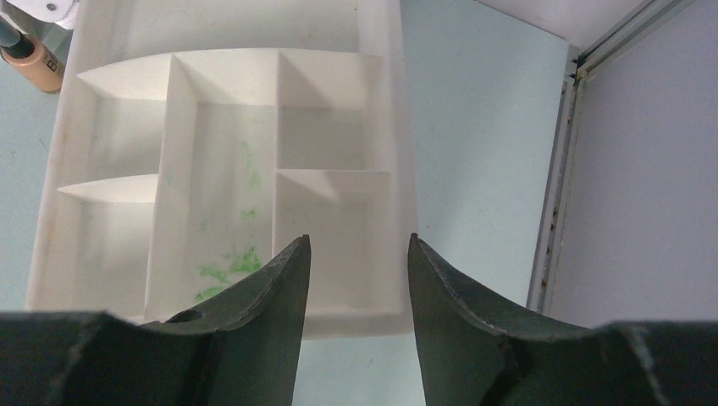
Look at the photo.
The side-to-side move that centers the gripper on the beige tube is 32.5 centimeters to the left.
Along the tool axis, the beige tube sits beyond the tool tip by 25.9 centimeters.
